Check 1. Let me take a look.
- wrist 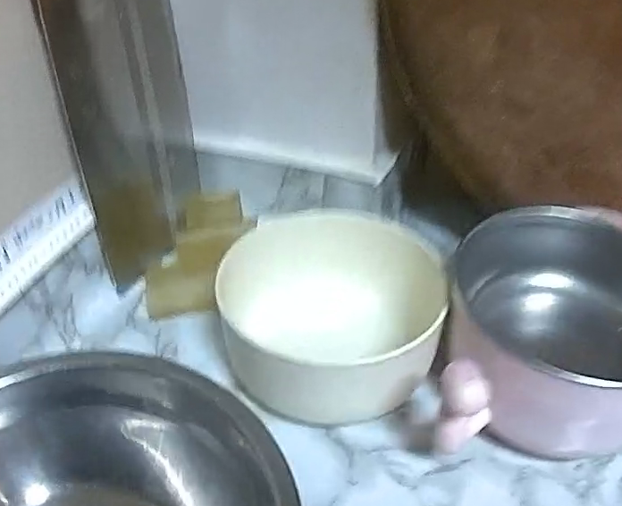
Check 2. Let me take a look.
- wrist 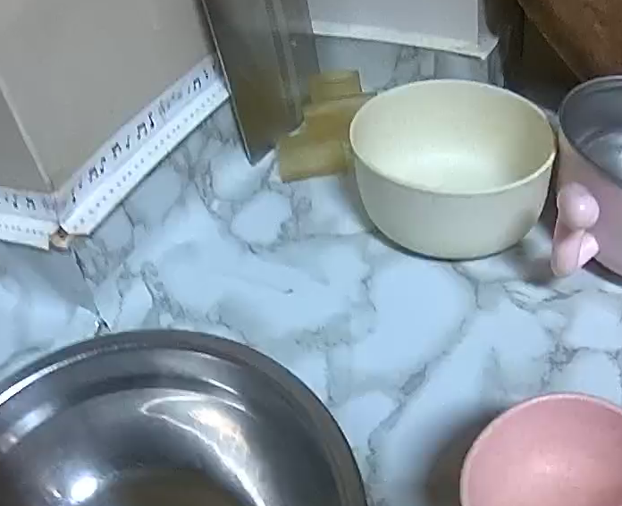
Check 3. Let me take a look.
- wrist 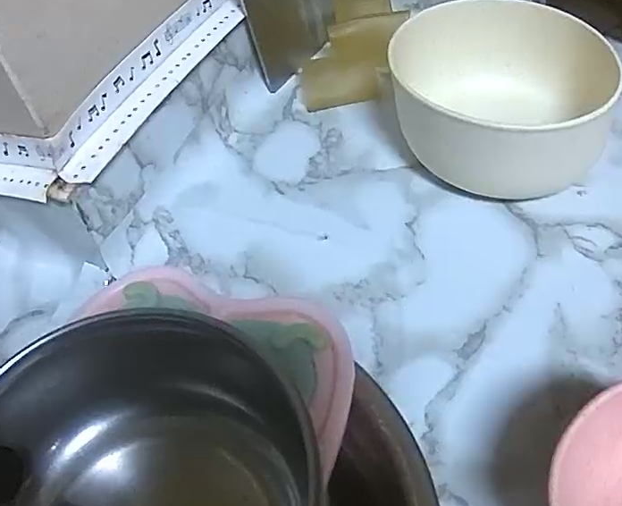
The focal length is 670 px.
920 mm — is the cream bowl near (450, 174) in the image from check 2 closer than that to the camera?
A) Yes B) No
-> A
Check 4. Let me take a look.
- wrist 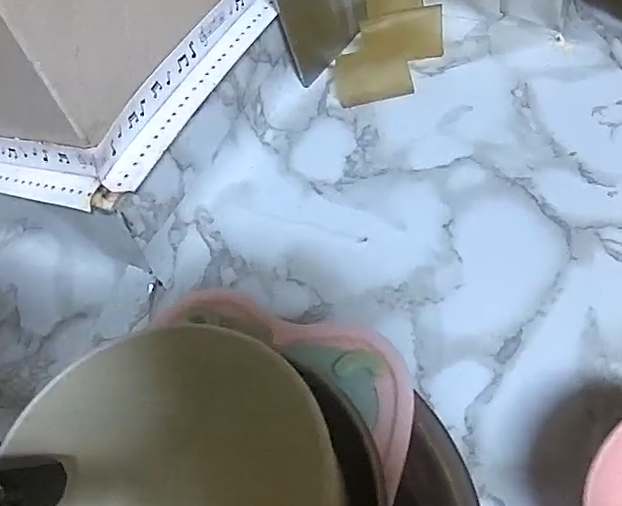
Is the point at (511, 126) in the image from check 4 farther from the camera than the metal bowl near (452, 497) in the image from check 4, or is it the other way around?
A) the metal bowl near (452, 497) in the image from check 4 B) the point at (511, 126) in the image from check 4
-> B
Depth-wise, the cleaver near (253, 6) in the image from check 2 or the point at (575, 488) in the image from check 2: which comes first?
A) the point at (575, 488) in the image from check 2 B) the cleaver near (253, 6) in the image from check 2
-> A
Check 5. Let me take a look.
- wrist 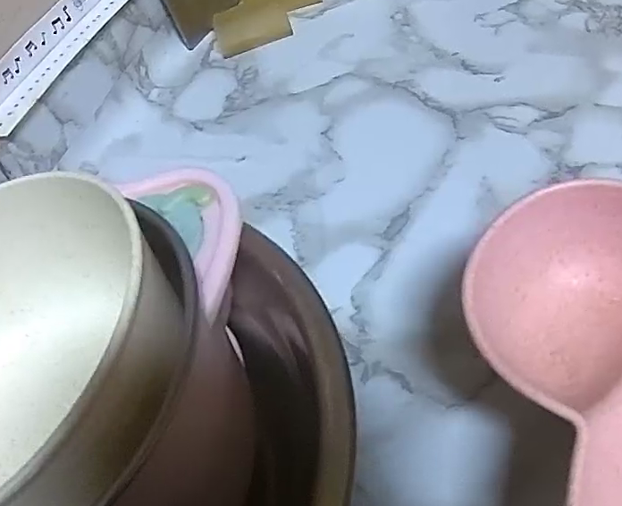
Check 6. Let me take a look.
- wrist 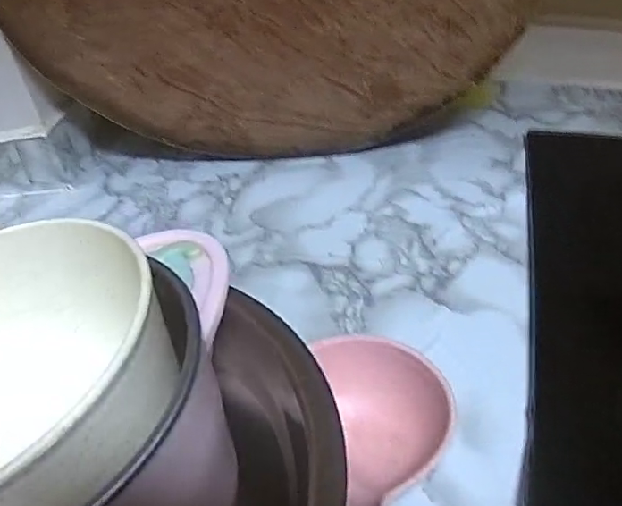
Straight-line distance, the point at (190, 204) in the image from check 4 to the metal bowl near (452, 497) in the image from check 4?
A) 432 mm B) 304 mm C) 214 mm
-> C
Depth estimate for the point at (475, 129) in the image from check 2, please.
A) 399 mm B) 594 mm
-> A
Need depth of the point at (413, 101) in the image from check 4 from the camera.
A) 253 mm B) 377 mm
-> B
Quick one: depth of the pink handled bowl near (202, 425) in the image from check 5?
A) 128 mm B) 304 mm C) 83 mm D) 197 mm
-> A
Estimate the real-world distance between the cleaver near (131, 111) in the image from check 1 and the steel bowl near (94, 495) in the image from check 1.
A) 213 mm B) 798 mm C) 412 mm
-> A
